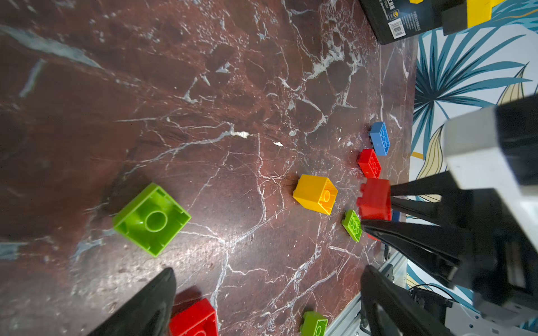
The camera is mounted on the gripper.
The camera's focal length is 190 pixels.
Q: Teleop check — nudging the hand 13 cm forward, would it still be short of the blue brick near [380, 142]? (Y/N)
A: Y
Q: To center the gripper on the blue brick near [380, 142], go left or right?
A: Right
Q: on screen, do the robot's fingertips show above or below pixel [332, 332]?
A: Above
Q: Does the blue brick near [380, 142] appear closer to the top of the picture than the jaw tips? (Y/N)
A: Y
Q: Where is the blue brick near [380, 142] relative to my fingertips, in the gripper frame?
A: Right: 23.2 cm, down: 4.5 cm, forward: 31.0 cm
